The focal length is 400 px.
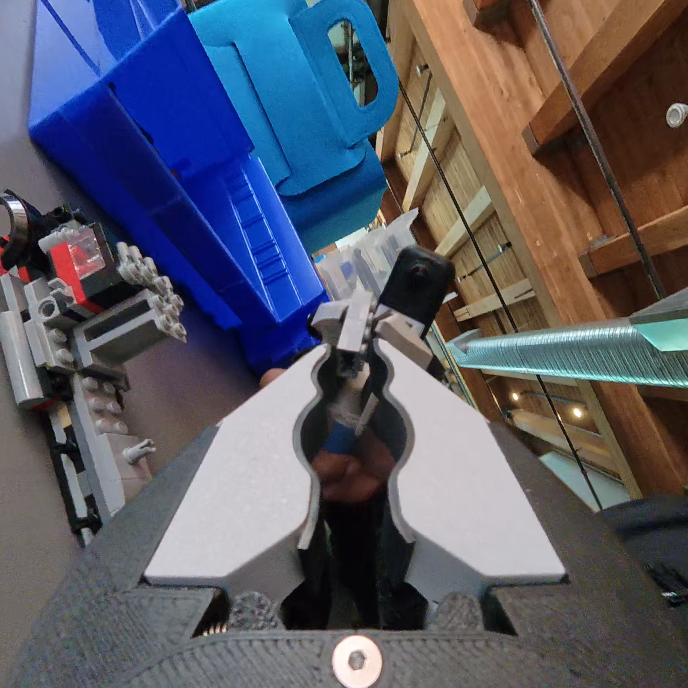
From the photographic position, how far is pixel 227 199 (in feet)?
1.602

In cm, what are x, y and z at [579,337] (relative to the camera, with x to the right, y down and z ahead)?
(184.9, -1.9, 311.0)

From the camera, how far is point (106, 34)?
0.825 ft

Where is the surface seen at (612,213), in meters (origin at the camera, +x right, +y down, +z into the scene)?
(2.371, -1.103, 3.635)

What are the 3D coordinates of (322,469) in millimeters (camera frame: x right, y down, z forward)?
(-13, 81, 245)

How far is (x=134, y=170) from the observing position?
0.243m

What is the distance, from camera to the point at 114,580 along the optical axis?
6.0cm

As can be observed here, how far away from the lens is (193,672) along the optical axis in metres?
0.045

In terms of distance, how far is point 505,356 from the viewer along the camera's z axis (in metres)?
4.808

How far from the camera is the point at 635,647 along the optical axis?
4.9 centimetres

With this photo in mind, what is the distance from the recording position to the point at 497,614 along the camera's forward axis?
0.055 meters

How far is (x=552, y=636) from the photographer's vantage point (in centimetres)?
5.1
